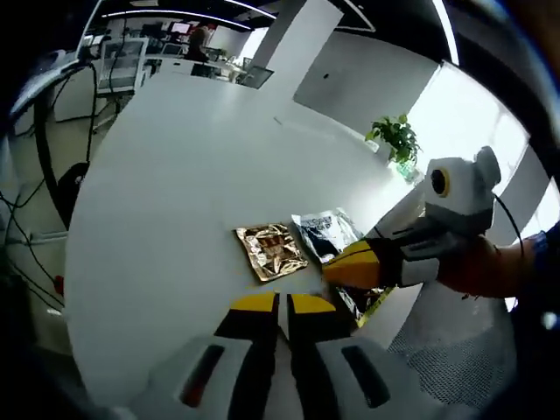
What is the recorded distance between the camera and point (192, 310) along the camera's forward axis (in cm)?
11.2

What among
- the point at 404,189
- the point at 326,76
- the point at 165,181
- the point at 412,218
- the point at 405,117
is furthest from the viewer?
the point at 326,76

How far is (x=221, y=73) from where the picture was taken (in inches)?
115.84

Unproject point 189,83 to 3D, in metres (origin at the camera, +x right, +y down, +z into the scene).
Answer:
(-0.374, -0.504, 0.538)

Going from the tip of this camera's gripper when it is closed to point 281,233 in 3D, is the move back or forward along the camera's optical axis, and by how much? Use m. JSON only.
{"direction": "forward", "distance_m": 0.084}

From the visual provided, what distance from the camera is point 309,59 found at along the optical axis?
2279 millimetres

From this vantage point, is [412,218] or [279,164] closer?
[412,218]

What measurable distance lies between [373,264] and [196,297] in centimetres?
13.7

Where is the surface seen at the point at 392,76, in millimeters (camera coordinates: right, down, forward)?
(1714, -2093, 1940)

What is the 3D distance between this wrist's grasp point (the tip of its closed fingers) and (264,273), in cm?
4.1

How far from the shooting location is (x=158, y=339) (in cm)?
8.2

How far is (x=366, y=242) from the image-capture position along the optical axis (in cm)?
15.7

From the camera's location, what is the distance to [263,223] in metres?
0.21

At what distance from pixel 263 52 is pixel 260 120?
287.7cm

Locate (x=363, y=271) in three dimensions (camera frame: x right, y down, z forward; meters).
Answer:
(0.061, 0.047, 0.126)

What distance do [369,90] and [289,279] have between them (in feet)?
10.65

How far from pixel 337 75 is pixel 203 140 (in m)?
3.54

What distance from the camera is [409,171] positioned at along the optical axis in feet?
3.82

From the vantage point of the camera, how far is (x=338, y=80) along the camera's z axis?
2.67m

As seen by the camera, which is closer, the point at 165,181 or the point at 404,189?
the point at 165,181

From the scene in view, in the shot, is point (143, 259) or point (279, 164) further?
point (279, 164)

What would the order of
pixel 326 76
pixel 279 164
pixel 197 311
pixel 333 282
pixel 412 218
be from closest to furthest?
pixel 197 311
pixel 333 282
pixel 412 218
pixel 279 164
pixel 326 76

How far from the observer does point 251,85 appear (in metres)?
1.82

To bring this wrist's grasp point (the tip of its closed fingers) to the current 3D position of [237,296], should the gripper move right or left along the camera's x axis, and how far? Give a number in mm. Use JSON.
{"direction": "left", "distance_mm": 35}

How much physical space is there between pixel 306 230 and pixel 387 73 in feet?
10.73

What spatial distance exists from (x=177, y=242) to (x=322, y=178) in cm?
30.0

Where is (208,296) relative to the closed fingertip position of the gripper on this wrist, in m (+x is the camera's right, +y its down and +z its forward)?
(-0.056, 0.017, 0.001)
